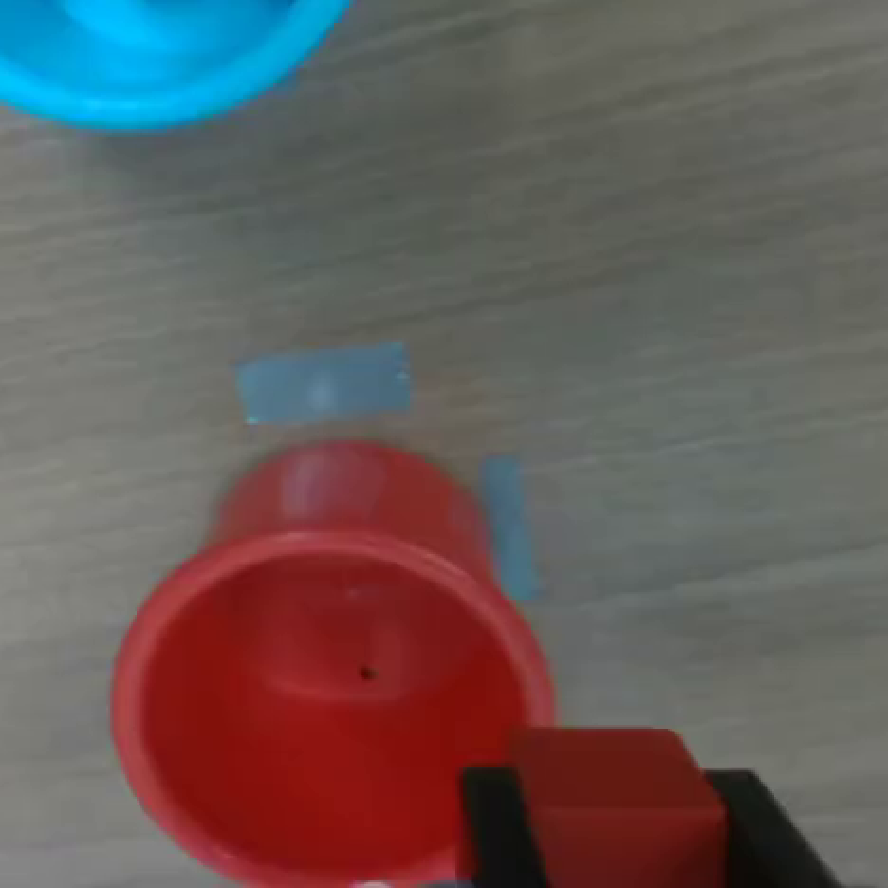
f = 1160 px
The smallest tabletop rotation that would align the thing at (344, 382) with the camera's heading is 87°.
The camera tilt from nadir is 21°.
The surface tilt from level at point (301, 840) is 85°.
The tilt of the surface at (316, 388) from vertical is 90°.
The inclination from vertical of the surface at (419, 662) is 76°.
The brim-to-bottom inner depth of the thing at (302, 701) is 7 centimeters.
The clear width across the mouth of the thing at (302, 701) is 8 centimeters.
